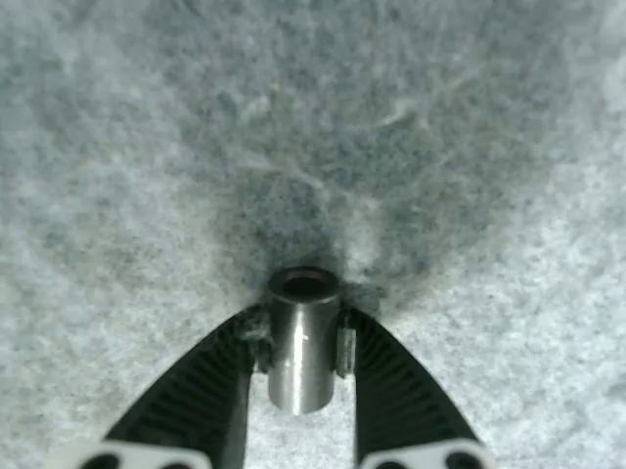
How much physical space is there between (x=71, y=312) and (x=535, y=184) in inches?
5.91

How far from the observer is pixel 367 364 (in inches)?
4.15

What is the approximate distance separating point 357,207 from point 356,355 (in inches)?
1.65

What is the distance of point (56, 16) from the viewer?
107mm

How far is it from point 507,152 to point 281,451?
0.442ft

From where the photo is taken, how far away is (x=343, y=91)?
0.114m

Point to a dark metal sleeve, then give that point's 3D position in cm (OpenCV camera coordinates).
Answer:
(300, 376), at (-0.6, 3.6, 11.2)

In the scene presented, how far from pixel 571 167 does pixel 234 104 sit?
93mm

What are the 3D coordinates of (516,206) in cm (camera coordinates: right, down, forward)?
(5.5, -0.8, 12.7)

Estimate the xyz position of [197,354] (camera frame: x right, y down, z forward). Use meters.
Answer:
(-0.029, 0.027, 0.101)

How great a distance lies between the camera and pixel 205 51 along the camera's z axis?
0.110m

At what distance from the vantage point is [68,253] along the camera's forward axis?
13.6 centimetres

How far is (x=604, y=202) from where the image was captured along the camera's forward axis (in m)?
0.126

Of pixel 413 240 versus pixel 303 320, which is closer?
pixel 303 320

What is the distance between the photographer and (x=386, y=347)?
106 millimetres

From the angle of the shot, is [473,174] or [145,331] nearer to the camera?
[473,174]

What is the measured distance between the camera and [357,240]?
133 millimetres

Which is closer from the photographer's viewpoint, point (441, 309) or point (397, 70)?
point (397, 70)
